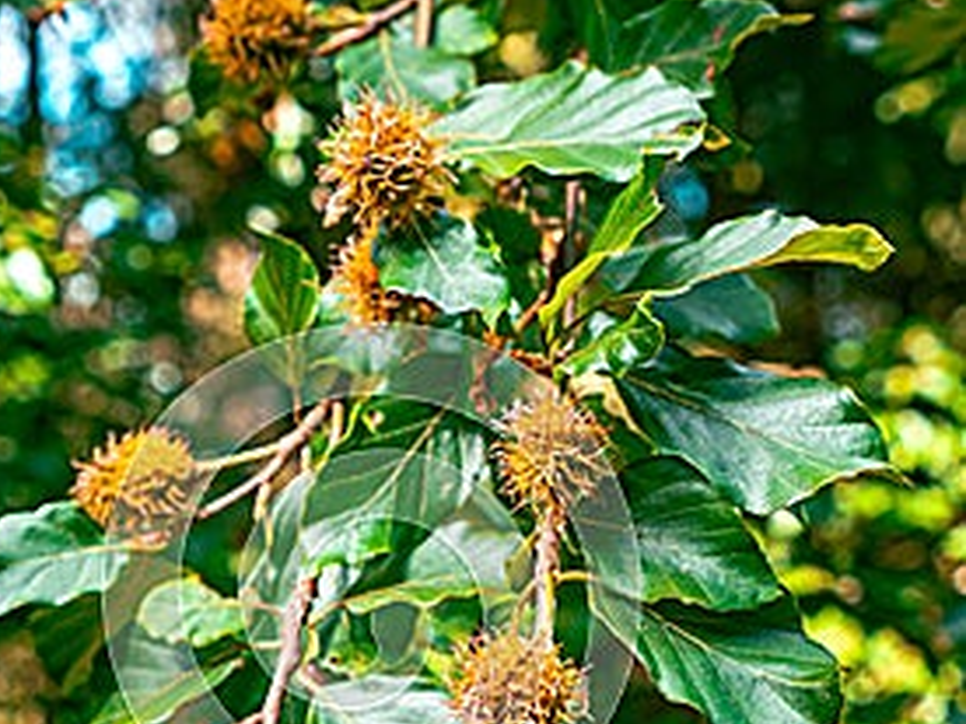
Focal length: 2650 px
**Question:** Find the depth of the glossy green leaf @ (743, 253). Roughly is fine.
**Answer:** Its depth is about 43 cm.

